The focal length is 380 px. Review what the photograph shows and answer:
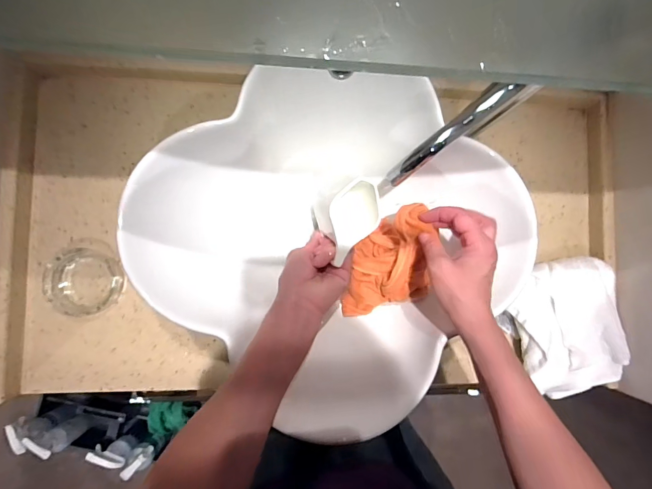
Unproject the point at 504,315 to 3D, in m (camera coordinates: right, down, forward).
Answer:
(0.320, 0.127, 0.654)

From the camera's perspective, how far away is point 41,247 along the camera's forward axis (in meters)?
0.646

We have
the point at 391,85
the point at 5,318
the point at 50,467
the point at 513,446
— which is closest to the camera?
the point at 513,446

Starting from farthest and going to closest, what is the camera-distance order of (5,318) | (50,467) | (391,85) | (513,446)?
1. (50,467)
2. (5,318)
3. (391,85)
4. (513,446)

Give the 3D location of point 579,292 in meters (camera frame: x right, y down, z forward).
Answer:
(0.422, 0.079, 0.598)

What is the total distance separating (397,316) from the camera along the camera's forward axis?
0.555 m

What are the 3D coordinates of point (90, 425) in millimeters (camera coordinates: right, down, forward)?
(-726, 561, 1224)

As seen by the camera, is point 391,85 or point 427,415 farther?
point 427,415

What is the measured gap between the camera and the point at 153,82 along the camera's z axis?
64.8cm

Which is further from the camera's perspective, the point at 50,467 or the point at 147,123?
the point at 50,467

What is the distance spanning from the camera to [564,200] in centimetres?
68.4

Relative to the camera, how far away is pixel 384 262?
0.552 m

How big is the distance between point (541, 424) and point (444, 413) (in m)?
1.026

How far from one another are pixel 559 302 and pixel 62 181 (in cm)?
82.9

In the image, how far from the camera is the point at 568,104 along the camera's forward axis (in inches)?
26.23

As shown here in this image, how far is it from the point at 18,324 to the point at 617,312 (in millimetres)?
961

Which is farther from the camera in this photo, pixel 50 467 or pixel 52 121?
pixel 50 467

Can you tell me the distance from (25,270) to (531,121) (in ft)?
2.921

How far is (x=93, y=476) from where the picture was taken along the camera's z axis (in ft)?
4.074

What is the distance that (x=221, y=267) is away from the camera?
536 mm

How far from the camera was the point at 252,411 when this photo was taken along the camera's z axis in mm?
372

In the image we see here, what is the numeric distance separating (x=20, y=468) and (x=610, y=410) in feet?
6.188

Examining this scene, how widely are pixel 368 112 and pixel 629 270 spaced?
524 millimetres
